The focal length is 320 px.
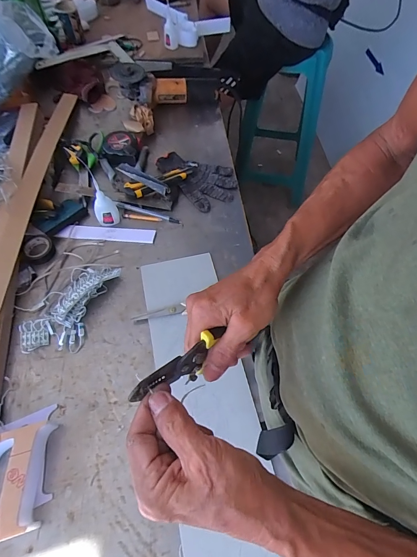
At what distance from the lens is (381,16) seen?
1.28 metres

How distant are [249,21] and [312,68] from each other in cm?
28.9

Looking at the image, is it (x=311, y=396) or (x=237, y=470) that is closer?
(x=237, y=470)

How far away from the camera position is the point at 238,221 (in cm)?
68.9

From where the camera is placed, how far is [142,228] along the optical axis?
0.67 m

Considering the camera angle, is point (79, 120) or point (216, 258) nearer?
point (216, 258)

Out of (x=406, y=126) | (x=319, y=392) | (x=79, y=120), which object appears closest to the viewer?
(x=319, y=392)

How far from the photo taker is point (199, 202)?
70.7 cm

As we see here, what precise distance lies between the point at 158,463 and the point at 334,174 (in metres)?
0.34

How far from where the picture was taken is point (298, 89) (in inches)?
87.33

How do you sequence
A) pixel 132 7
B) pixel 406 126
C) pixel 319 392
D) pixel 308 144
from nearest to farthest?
pixel 319 392 < pixel 406 126 < pixel 132 7 < pixel 308 144

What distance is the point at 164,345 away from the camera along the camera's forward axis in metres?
0.54

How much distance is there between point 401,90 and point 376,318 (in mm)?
1967

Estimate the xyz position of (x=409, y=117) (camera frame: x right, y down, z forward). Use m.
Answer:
(0.195, -0.156, 0.311)

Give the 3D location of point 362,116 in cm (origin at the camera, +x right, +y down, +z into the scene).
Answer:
(83.6, -88.2, 174.9)

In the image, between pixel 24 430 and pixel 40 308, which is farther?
pixel 40 308

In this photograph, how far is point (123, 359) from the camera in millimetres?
533

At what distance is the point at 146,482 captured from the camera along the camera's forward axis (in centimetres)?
22.8

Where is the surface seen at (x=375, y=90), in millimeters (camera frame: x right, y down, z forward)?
(853, -958, 1641)

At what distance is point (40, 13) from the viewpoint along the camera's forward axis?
1.07 metres

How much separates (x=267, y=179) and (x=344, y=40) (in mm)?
619

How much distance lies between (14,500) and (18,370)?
192 mm

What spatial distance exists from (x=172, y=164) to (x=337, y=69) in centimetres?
113.5
